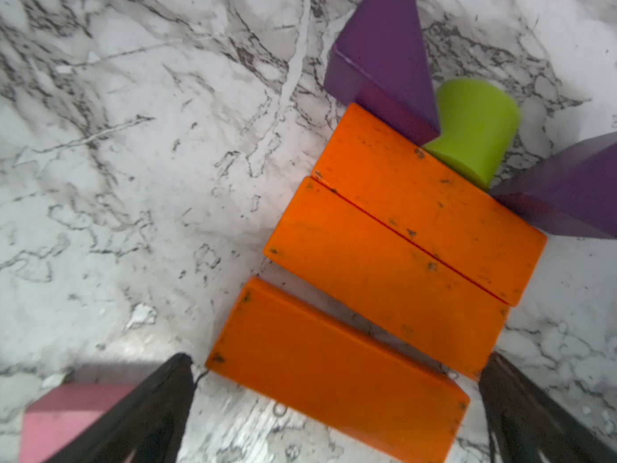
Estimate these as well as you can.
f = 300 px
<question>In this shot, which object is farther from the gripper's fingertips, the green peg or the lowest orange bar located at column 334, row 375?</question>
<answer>the green peg</answer>
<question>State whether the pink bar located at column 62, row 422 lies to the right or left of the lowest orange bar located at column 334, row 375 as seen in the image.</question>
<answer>left</answer>
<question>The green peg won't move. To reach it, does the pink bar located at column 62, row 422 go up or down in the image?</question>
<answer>up</answer>
